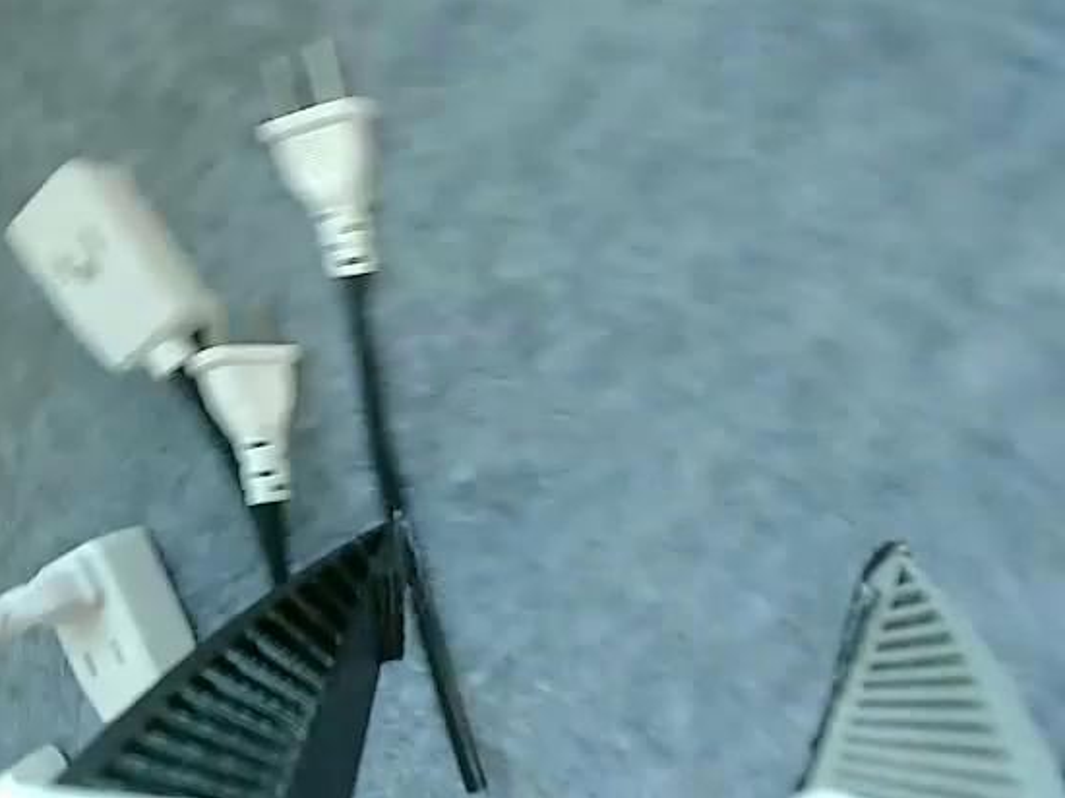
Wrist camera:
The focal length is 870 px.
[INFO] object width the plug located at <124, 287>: 1.3 in.
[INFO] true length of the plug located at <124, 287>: 2.2 in.
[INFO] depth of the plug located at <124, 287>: 8.6 in.
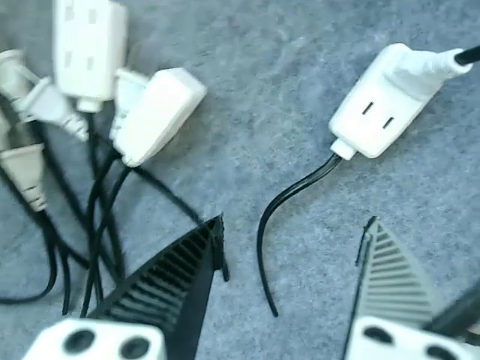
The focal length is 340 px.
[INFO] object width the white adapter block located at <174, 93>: 1.0 in.
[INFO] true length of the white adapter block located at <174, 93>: 2.4 in.
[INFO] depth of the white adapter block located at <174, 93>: 6.8 in.
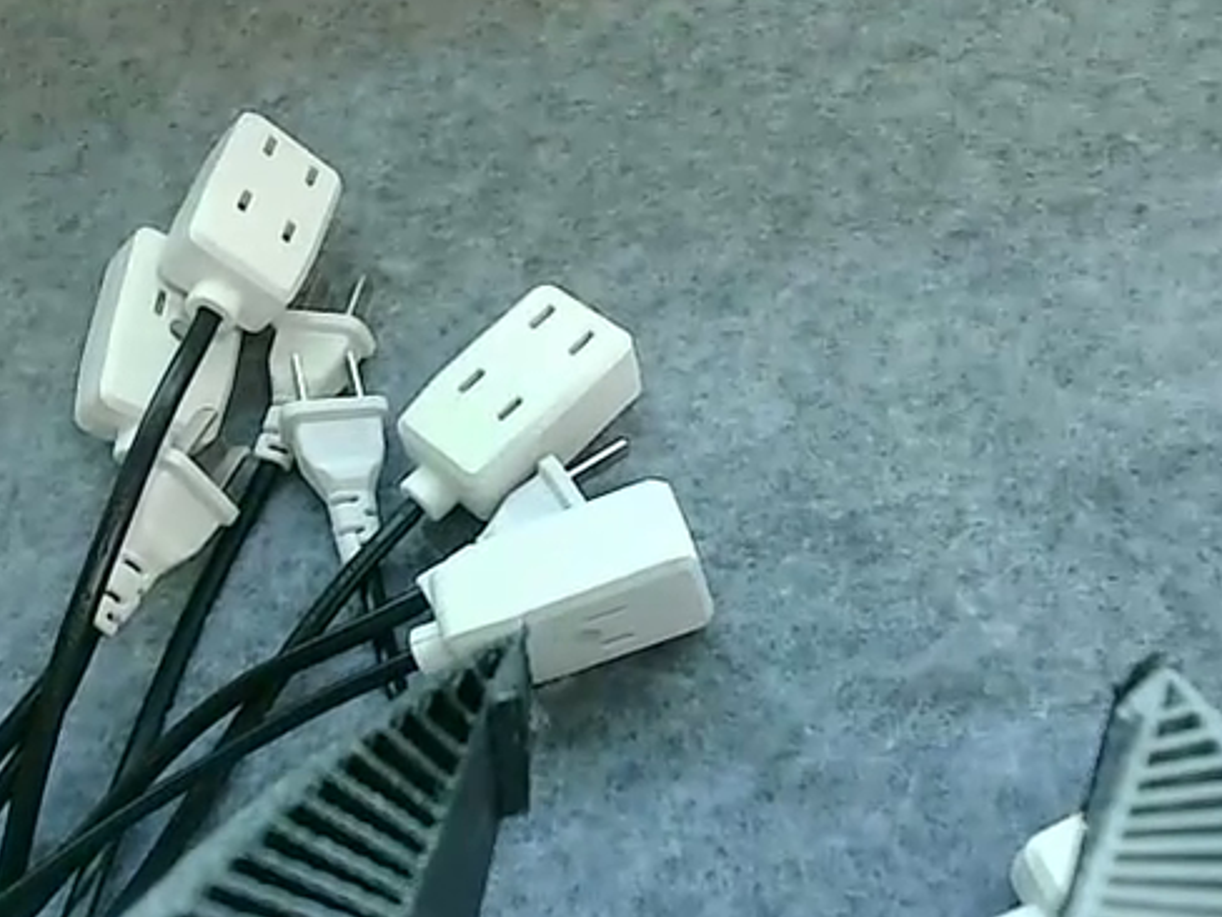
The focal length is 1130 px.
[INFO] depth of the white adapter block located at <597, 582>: 8.3 in.
